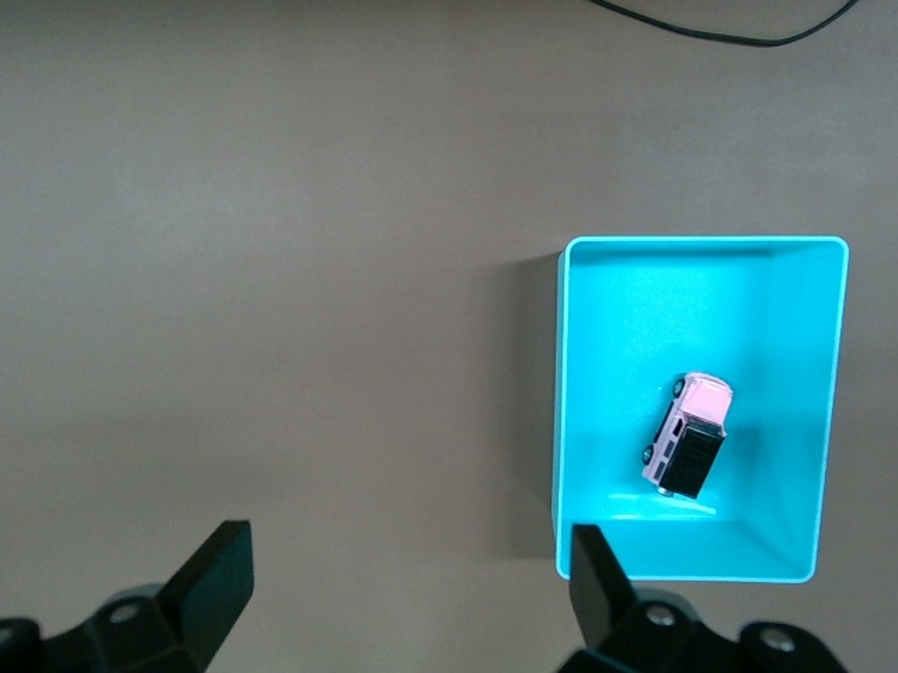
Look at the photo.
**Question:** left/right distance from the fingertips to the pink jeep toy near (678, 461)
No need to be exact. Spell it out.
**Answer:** Nine inches right

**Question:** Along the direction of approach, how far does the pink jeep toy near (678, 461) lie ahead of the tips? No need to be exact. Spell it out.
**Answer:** Fourteen inches

